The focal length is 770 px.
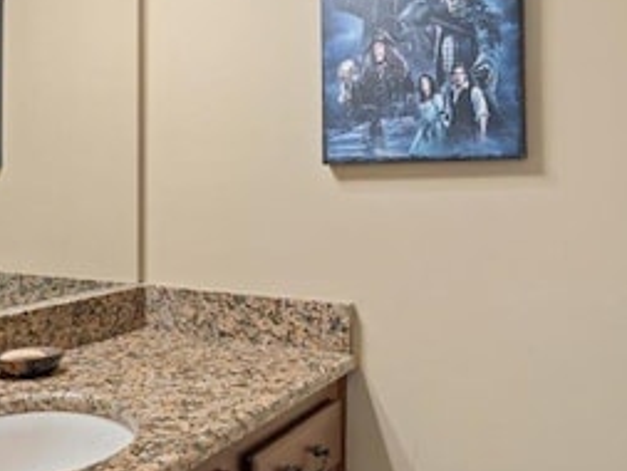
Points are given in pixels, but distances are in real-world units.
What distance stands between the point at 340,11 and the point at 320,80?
15 cm

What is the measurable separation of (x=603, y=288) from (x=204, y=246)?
85 cm

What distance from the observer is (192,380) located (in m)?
1.46

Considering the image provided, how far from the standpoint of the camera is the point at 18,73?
1641 mm

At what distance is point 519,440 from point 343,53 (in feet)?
2.75

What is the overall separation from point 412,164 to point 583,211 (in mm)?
326

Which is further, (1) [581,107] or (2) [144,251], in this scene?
(2) [144,251]

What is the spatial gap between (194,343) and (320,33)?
75 cm

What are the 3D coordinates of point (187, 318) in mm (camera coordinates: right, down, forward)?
(-308, 196, 1848)

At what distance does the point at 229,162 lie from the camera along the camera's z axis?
179cm

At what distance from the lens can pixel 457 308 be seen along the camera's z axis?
1612mm

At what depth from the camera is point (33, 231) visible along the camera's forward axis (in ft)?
5.58

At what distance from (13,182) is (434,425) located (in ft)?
3.39

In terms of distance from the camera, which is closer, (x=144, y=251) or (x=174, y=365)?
(x=174, y=365)

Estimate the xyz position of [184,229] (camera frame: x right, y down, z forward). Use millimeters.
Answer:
(-316, -17, 1850)

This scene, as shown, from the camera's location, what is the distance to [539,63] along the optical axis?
1.50 meters

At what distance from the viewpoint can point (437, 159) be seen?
158 cm

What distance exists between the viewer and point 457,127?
5.08ft

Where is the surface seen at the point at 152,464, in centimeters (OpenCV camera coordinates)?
(-22, 30, 104)

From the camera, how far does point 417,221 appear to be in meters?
1.62
